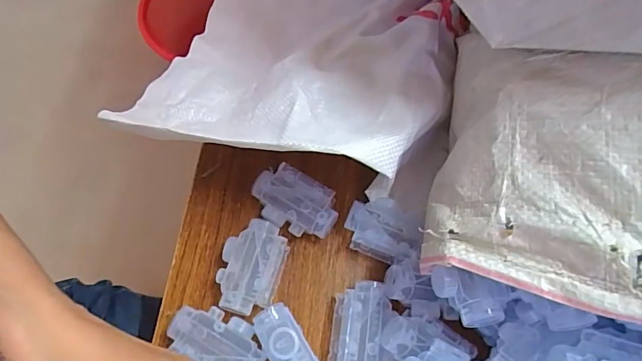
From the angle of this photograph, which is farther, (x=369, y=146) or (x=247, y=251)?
(x=247, y=251)

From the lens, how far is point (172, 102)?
1.207 ft

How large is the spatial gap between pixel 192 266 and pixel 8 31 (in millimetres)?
1385

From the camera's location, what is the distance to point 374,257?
1.165ft

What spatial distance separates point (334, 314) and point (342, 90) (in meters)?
0.169

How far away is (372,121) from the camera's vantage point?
30.4 cm

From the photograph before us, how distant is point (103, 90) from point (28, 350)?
1.250 meters

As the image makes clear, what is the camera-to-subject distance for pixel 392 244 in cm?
34.3

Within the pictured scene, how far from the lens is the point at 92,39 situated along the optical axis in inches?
52.30

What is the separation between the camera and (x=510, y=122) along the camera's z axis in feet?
0.861

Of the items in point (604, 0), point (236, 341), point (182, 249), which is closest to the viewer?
point (604, 0)

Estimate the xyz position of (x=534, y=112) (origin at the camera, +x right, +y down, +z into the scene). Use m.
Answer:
(0.122, -0.039, 0.255)

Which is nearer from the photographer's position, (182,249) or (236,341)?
(236,341)

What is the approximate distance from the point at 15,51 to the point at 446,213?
58.77 inches

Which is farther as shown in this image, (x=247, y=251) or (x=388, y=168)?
(x=247, y=251)

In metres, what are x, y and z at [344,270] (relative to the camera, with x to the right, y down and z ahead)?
(0.019, 0.073, 0.358)

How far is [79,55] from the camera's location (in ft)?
4.351

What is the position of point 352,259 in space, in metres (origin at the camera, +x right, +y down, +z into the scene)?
(0.026, 0.064, 0.363)

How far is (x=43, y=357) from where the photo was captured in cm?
20.6

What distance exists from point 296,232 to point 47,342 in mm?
185

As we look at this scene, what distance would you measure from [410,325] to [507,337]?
62mm

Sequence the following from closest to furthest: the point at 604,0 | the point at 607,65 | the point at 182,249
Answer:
the point at 604,0, the point at 607,65, the point at 182,249

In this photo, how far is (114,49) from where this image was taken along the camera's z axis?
52.23 inches
